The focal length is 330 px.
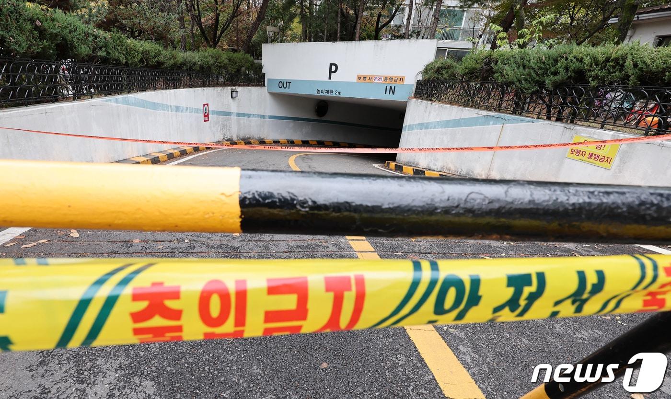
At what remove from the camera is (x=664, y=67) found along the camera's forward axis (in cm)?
495

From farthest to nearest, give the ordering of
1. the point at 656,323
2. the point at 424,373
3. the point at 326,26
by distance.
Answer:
1. the point at 326,26
2. the point at 424,373
3. the point at 656,323

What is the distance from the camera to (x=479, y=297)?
0.73m

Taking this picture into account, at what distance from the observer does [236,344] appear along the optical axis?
2188 mm

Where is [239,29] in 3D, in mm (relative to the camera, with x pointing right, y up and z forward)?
(-6319, 11213, 22062)

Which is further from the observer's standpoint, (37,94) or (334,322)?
(37,94)

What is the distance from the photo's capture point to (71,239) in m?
3.48

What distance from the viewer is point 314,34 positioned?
22.3 m

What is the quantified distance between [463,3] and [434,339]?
1718 centimetres

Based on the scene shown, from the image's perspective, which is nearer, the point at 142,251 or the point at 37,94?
the point at 142,251

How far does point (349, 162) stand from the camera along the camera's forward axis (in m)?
11.2

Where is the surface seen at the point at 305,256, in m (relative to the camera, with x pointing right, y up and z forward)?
(-0.30, -0.56, 3.27)

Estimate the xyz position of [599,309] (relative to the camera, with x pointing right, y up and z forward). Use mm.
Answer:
(630, -262, 797)

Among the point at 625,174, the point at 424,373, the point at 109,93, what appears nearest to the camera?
the point at 424,373

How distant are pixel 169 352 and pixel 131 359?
215 mm

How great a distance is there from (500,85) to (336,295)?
8.37 m

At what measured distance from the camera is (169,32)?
557 inches

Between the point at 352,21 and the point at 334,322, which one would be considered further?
the point at 352,21

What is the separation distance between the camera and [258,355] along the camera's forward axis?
83.0 inches

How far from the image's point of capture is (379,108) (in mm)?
17703

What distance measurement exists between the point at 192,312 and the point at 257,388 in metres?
1.52

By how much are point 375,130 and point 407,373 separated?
1776 cm

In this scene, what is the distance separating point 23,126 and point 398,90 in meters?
10.2
